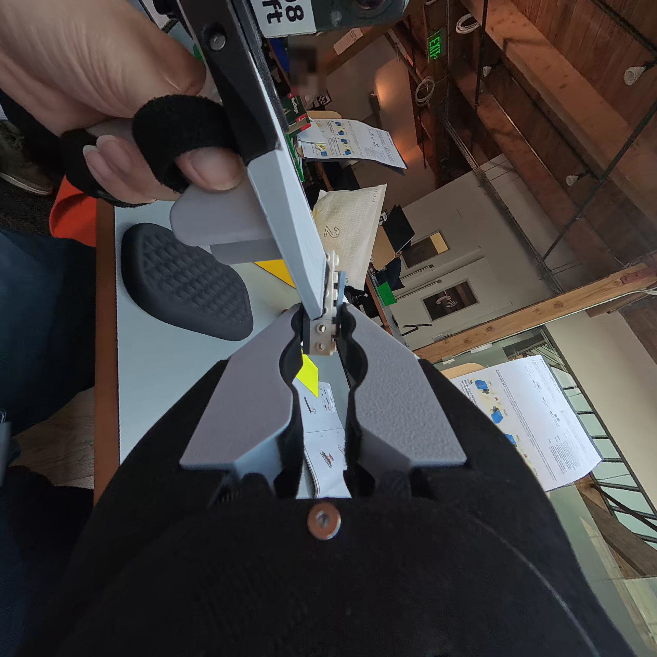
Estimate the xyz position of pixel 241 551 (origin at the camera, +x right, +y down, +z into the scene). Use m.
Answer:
(-0.015, 0.037, 0.046)

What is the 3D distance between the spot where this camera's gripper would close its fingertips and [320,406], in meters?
0.429

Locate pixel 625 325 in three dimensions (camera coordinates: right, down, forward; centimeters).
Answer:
(363.1, -4.0, 336.8)

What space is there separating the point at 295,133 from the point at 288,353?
1188 millimetres

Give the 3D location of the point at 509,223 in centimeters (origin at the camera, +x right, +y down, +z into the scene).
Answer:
(303.6, -176.7, 462.8)

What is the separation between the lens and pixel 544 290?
4250mm

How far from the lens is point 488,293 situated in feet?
14.982

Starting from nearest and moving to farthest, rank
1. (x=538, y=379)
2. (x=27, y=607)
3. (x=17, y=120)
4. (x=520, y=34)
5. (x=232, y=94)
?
1. (x=232, y=94)
2. (x=27, y=607)
3. (x=538, y=379)
4. (x=17, y=120)
5. (x=520, y=34)

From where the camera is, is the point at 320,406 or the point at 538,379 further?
the point at 538,379

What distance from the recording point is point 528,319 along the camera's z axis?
8.689 ft

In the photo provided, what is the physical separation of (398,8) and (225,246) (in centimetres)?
14.6

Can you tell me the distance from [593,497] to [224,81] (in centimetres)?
513.4

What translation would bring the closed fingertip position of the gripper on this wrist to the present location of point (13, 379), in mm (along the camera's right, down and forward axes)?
(-275, 58, 89)

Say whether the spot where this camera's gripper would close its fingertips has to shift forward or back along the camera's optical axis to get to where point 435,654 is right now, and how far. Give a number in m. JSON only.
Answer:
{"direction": "back", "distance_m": 0.116}

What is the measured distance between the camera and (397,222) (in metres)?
2.212

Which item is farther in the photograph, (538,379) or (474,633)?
(538,379)

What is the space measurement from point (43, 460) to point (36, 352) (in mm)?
664

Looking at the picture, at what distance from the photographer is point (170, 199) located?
151mm

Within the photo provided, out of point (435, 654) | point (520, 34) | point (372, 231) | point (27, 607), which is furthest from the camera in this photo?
point (520, 34)

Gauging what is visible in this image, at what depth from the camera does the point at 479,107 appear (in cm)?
454.0

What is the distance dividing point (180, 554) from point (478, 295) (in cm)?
527.3

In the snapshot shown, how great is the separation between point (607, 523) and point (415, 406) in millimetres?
5099

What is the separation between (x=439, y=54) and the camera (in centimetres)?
458.6

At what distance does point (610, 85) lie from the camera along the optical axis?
2.649 meters

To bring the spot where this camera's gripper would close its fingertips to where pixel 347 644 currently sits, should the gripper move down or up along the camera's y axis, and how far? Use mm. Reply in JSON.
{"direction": "down", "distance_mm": 56}

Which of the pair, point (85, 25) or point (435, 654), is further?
point (85, 25)

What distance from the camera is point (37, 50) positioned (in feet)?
0.342
